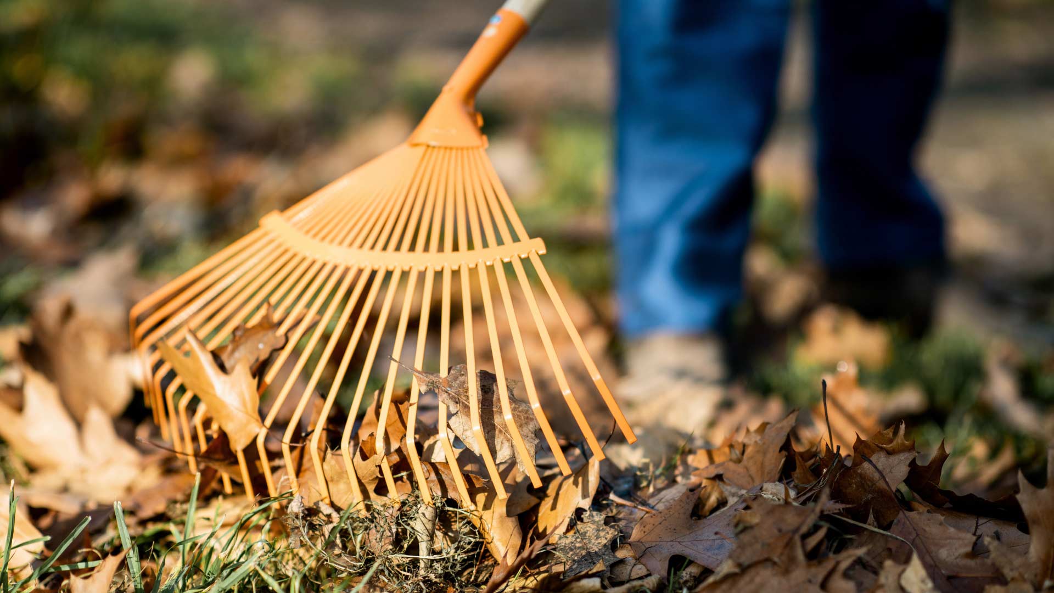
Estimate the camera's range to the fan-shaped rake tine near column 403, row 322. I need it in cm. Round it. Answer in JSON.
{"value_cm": 83}
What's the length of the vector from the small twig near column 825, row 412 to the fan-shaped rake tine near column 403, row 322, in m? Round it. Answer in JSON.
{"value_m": 0.33}
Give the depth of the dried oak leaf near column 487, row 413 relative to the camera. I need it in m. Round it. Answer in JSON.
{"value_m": 0.79}
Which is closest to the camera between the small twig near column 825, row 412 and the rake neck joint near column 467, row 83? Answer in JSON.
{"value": "small twig"}
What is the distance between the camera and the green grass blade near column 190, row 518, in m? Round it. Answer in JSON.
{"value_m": 0.82}
